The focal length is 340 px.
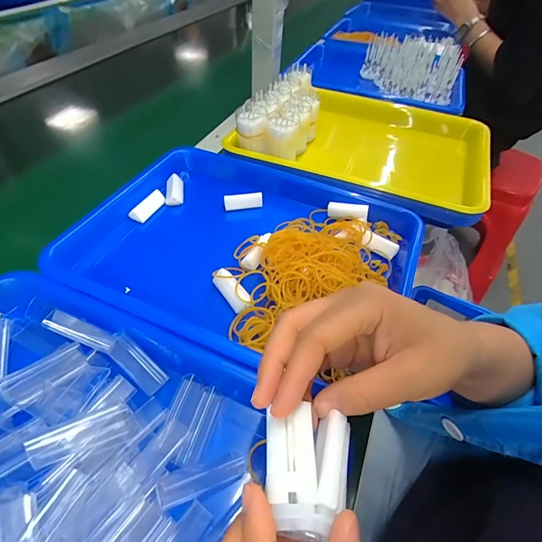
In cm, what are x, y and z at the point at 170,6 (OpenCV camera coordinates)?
(-47.0, -124.0, 157.6)

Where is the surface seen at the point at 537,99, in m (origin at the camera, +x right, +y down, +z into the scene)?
(0.673, -0.432, 0.850)

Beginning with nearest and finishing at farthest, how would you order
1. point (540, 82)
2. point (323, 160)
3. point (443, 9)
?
point (323, 160), point (540, 82), point (443, 9)

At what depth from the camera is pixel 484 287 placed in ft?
3.89

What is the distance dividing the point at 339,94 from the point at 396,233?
0.30 meters

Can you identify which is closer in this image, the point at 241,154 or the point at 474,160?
the point at 241,154

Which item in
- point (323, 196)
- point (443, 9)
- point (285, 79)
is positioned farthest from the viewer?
point (443, 9)

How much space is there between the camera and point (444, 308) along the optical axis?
646mm

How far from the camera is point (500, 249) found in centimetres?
110.9

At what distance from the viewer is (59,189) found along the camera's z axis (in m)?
1.19

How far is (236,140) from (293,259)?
0.21 metres

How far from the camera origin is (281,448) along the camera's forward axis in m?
0.17

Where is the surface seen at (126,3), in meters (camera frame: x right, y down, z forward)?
(-0.583, -1.079, 1.359)

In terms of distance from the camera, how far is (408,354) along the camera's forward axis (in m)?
0.18

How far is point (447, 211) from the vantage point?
14.62 inches

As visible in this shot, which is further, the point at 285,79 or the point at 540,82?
the point at 540,82

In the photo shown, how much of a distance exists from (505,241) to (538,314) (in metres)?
0.99

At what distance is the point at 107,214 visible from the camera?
36.9cm

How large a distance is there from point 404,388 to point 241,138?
14.15 inches

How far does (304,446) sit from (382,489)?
25.5cm

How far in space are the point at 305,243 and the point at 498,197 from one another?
0.96 meters

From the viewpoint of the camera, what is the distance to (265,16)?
536mm

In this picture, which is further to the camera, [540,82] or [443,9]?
[443,9]
